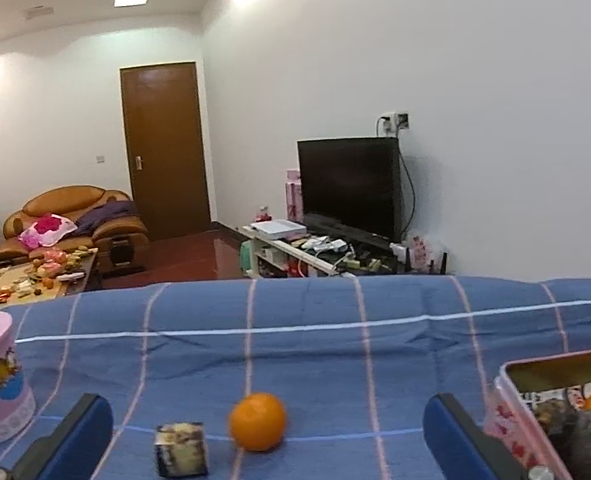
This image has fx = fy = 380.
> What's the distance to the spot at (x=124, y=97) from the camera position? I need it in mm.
3773 millimetres.
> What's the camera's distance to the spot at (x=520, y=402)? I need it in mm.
Roughly 173 millimetres.
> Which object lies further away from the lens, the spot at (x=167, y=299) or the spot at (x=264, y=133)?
My answer is the spot at (x=264, y=133).
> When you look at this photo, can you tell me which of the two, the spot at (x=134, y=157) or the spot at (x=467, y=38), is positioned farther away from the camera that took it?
The spot at (x=134, y=157) is deeper.
